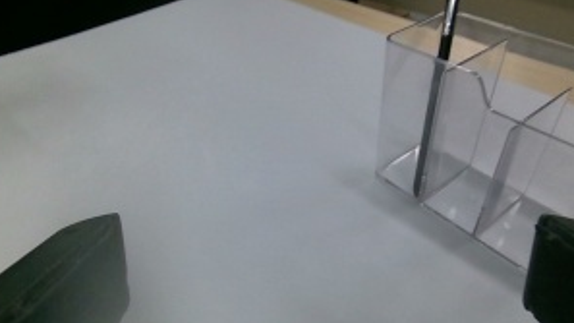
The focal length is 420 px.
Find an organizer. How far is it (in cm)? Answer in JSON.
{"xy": [551, 109], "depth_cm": 21.9}
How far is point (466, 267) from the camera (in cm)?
24.0
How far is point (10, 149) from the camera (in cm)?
35.6
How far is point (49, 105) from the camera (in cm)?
40.5
